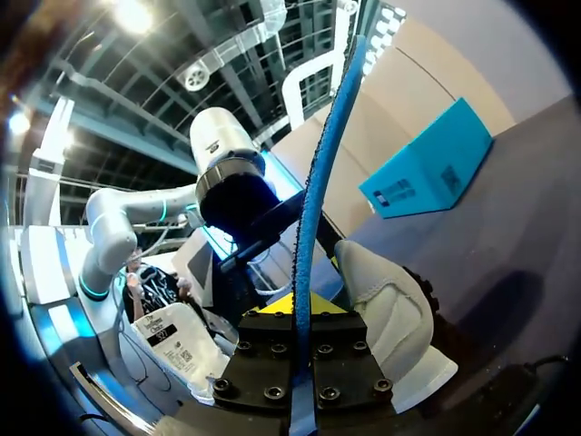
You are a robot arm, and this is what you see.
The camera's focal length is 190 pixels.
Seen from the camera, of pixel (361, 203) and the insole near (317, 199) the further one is pixel (361, 203).
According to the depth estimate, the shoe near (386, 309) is 9 centimetres from the camera.
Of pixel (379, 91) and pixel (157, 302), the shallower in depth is pixel (157, 302).
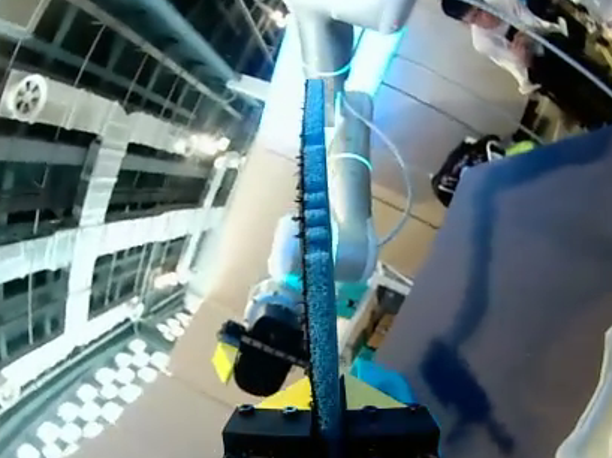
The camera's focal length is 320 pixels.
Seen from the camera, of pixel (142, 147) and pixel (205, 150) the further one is pixel (205, 150).
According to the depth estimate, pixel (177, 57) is 484 centimetres from the camera.
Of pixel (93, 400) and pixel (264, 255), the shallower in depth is pixel (264, 255).
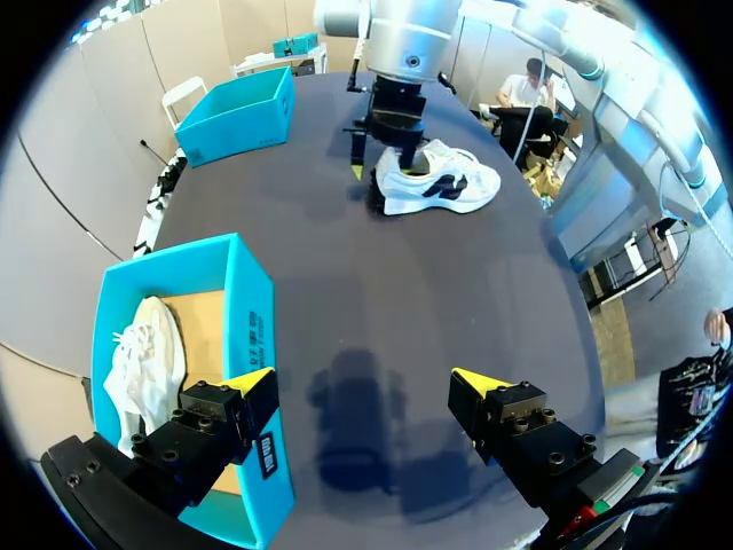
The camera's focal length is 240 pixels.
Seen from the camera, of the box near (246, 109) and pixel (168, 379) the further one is the box near (246, 109).
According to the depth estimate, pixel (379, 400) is 31 centimetres from the camera.
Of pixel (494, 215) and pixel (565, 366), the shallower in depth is pixel (565, 366).
